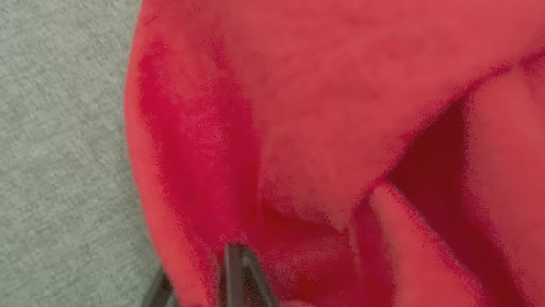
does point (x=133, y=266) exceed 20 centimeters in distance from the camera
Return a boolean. false
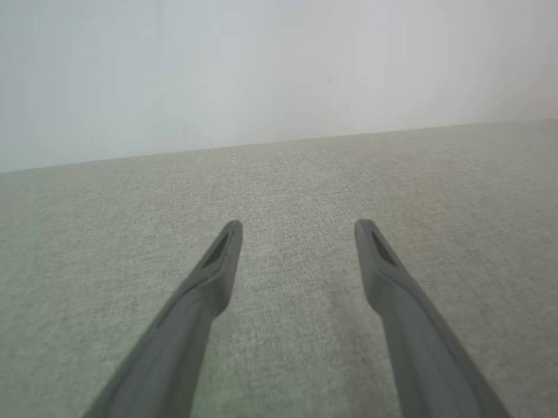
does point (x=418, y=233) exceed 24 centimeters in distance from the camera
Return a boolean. false
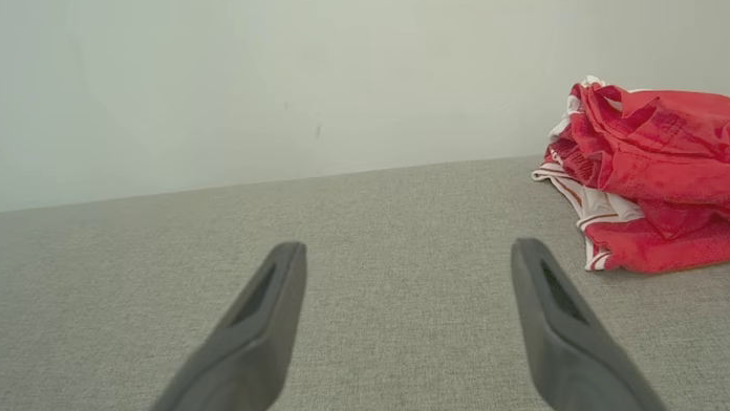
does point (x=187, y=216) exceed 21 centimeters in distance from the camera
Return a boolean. true
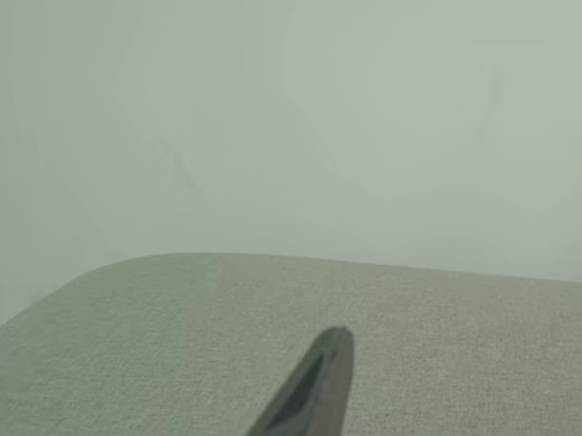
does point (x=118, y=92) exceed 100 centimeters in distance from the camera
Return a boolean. false
